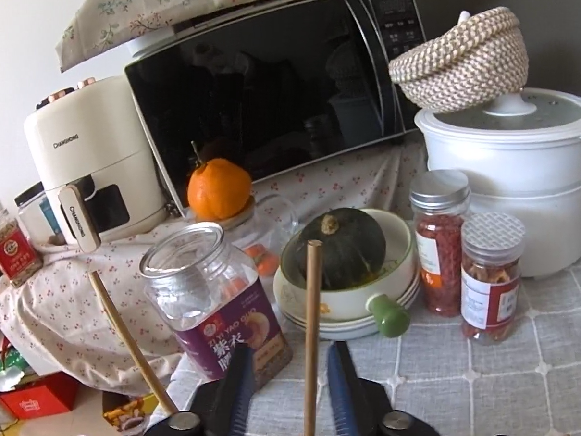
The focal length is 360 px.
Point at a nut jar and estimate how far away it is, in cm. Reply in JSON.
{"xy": [439, 196], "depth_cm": 28.9}
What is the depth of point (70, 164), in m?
0.51
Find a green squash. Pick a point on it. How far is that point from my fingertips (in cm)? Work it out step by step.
Where the fingertips would meet: pixel (294, 353), depth ~ 12.9 cm
Green squash: pixel (352, 237), depth ~ 35.8 cm
Ahead = object depth - fingertip depth = 35.8 - 12.9 = 22.9 cm
Right of the fingertips ~ 6.1 cm
Down from the fingertips ~ -5.5 cm
Total distance = sqrt(ahead**2 + right**2 + down**2) = sqrt(22.9**2 + 6.1**2 + (-5.5)**2) = 24.3 cm
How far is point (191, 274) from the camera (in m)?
0.29
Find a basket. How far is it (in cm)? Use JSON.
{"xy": [480, 61], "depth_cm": 27.4}
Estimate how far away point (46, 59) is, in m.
0.60
